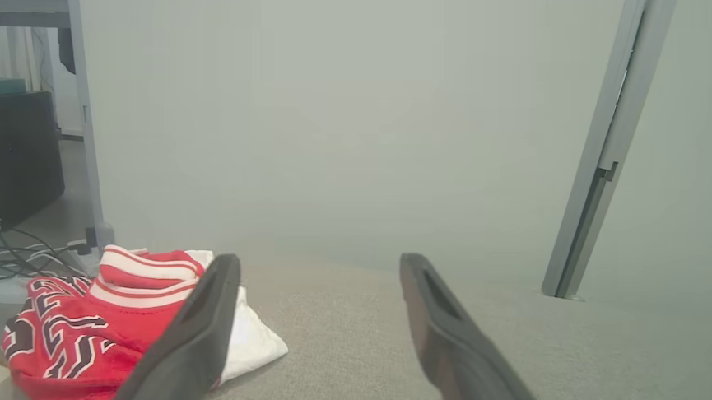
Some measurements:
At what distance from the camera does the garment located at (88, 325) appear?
26.9 centimetres

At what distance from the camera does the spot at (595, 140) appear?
71.9 centimetres

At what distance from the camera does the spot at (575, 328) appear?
42.2 centimetres

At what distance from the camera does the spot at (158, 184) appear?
85.5 centimetres

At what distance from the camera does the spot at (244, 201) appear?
83.6 centimetres

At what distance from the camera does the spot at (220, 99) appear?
78.4 centimetres

